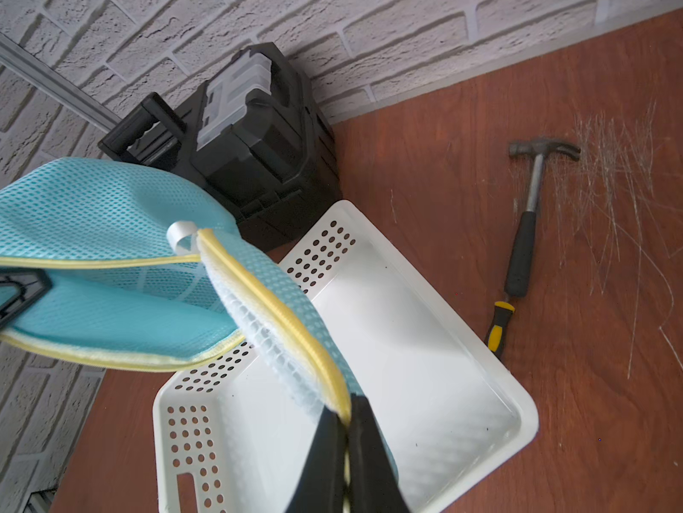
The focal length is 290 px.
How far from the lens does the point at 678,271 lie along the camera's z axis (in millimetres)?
220

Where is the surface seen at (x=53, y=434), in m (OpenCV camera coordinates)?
(-0.583, 0.337, 0.600)

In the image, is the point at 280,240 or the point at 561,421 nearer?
the point at 561,421

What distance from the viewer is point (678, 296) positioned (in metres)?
0.215

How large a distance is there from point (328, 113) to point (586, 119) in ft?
1.282

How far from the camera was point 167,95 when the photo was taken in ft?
1.960

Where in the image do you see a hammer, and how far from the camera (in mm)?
(524, 231), 274 mm

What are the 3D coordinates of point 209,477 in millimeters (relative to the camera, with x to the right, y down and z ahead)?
(-152, 238, 341)

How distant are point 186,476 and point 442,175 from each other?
47.3cm

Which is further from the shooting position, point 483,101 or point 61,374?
point 61,374

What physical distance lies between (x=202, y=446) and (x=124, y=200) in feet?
1.047

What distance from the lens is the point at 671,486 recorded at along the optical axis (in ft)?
0.615

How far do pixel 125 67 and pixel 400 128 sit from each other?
0.539 meters

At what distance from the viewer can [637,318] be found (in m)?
0.223

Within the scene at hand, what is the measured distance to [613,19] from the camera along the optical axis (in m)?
0.323

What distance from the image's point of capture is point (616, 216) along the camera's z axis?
0.827ft

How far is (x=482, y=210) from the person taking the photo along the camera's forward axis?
12.53 inches

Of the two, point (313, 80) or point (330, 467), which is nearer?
point (330, 467)
